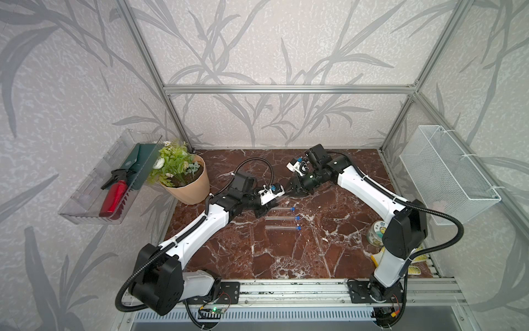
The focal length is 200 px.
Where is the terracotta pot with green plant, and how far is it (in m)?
(181, 172), 0.879 m
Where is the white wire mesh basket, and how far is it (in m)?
(458, 192), 0.618 m
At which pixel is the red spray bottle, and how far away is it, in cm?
(114, 200), 58.7 cm
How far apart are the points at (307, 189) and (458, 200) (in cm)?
45.8
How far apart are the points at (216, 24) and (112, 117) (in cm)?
50.7
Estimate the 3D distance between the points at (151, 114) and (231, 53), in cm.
45.0
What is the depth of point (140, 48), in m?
0.805
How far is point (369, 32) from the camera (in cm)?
80.8
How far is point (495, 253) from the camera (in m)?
0.635
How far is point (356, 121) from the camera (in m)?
1.130
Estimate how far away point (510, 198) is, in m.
0.582
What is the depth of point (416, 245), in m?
0.494
